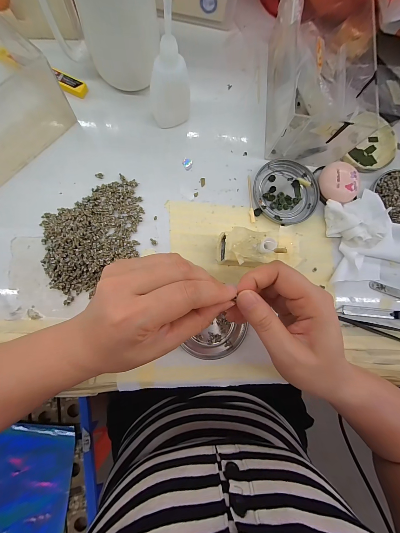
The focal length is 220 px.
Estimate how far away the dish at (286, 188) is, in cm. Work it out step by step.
Endpoints: (252, 192), (319, 192)
Physical span: about 8.1 cm
Span in pixels = 319 - 252 = 67 px
Distance = focal length * physical span / span in pixels = 220 * 8.1 / 67 = 26.6 cm
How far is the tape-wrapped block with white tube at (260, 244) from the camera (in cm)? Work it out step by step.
Endpoints: (217, 245), (299, 249)
Physical span: about 8.7 cm
Span in pixels = sqrt((299 - 217)^2 + (249 - 245)^2) = 82 px
Distance = focal length * physical span / span in pixels = 220 * 8.7 / 82 = 23.3 cm
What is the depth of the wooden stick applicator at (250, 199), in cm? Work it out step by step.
Endpoints: (247, 176), (253, 223)
Physical span: about 5.7 cm
Span in pixels = sqrt((253 - 247)^2 + (223 - 176)^2) = 47 px
Distance = focal length * physical span / span in pixels = 220 * 5.7 / 47 = 26.7 cm
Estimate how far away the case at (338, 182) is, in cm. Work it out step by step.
Endpoints: (341, 161), (341, 203)
Physical span: about 5.1 cm
Span in pixels = 203 - 161 = 42 px
Distance = focal length * physical span / span in pixels = 220 * 5.1 / 42 = 26.7 cm
